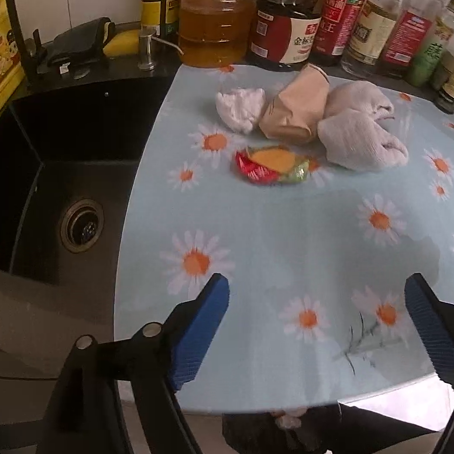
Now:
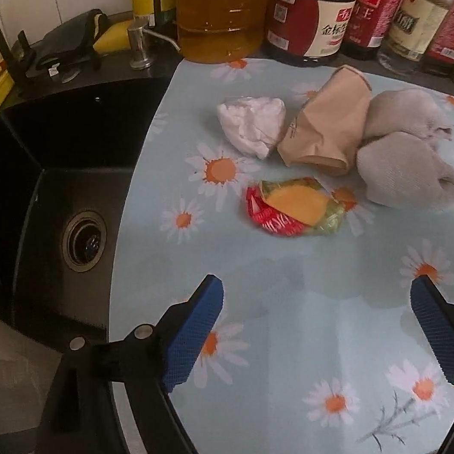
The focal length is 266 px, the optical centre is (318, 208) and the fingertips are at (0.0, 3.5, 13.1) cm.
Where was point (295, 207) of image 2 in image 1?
[271, 161]
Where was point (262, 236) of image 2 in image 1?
[247, 184]
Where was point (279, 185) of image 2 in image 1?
[260, 149]
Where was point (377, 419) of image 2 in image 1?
[347, 338]
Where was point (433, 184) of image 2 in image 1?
[378, 148]
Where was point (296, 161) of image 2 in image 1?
[273, 133]
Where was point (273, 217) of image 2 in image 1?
[255, 168]
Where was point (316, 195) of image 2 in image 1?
[288, 154]
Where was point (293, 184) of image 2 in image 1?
[270, 148]
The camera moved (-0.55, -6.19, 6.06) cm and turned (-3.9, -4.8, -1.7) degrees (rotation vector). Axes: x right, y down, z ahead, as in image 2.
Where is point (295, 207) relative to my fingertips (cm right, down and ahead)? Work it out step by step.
Match in image 1: (271, 161)
Lens distortion: small
Corrected for the turn = (271, 161) rotated by (3.9, 4.8, 1.7) degrees = (295, 142)
Disparity in y = 142 − 207 = -65 px
Pixels from centre = 142 − 208 = -66 px
Depth = (focal length × move down − pixels from centre × move ahead) ÷ disparity = (266 × (-6.19) − (-66) × 6.06) ÷ (-65) = (-1646.54 − (-399.96)) ÷ (-65) = -1246.58 ÷ (-65) = 19.2 cm
Right of the camera = (x − centre x) × depth ÷ focal length = (295 − 318) × 19.2 ÷ 266 = -1.7 cm
Down from the camera = (y − centre y) × depth ÷ focal length = (207 − 208) × 19.2 ÷ 266 = -0.1 cm
Offset = (right, down, depth) − fingertips = (-1.7, -0.1, 19.2) − (0.0, 3.5, 13.1) = (-1.7, -3.6, 6.1) cm
Is that point where the fingertips would close? no
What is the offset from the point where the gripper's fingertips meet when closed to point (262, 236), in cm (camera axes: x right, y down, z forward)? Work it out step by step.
Match in image 1: (247, 184)
Lens distortion: small
Corrected for the turn = (247, 184) rotated by (3.9, 4.8, 1.7) degrees = (271, 164)
Disparity in y = 164 − 236 = -72 px
Pixels from centre = 164 − 208 = -44 px
Depth = (focal length × move down − pixels from centre × move ahead) ÷ disparity = (266 × (-6.19) − (-44) × 6.06) ÷ (-72) = (-1646.54 − (-266.64)) ÷ (-72) = -1379.9 ÷ (-72) = 19.2 cm
Right of the camera ≈ -4.2 cm
Down from the camera ≈ 2.1 cm
Offset = (right, down, depth) − fingertips = (-4.2, 2.1, 19.2) − (0.0, 3.5, 13.1) = (-4.2, -1.4, 6.1) cm
Is that point where the fingertips would close? no
